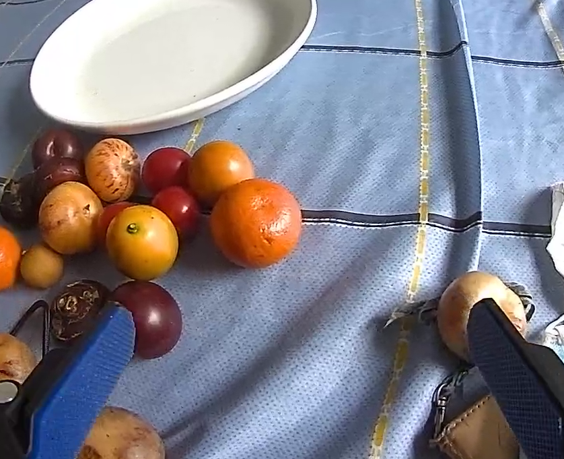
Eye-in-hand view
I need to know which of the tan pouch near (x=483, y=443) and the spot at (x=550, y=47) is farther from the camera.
the spot at (x=550, y=47)
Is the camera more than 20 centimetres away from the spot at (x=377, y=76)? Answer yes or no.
yes
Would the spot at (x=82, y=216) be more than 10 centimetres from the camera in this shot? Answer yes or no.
yes
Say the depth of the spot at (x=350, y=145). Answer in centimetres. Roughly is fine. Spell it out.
twenty-six centimetres
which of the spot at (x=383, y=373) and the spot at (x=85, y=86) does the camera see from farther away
the spot at (x=85, y=86)
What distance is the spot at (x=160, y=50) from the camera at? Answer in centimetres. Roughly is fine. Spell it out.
thirty-four centimetres
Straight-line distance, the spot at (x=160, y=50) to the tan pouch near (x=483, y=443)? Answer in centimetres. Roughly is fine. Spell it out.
thirty-seven centimetres
